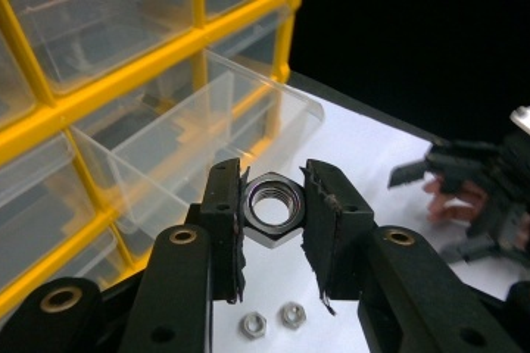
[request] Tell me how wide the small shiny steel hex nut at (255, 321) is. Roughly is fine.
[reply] Approximately 2cm.
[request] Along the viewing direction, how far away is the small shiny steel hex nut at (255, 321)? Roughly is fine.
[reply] Approximately 31cm.
